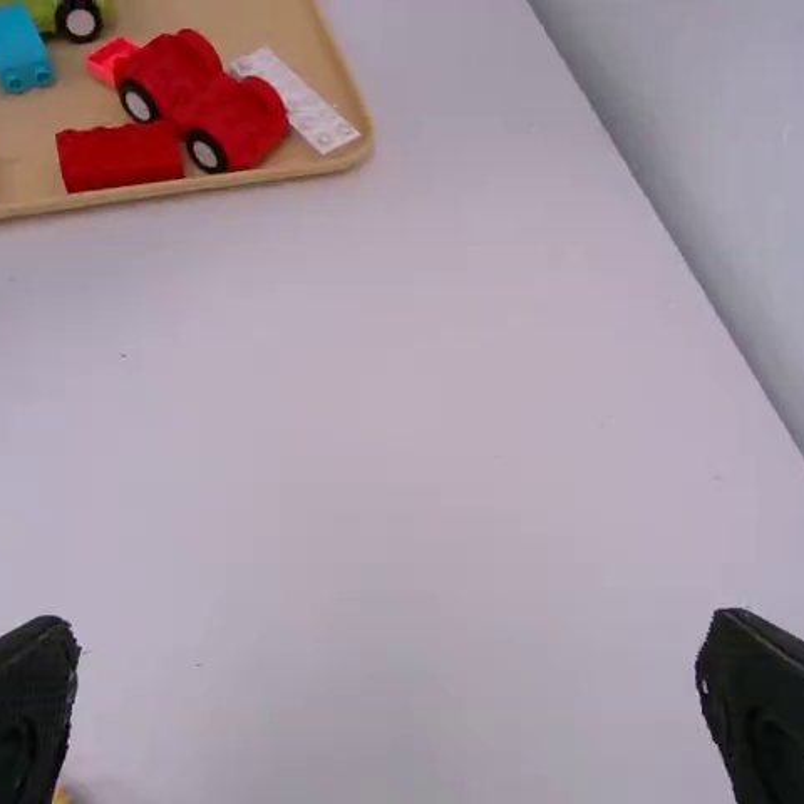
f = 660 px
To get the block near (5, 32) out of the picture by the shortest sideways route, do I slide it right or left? Left
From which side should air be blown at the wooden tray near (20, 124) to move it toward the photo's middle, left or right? Left
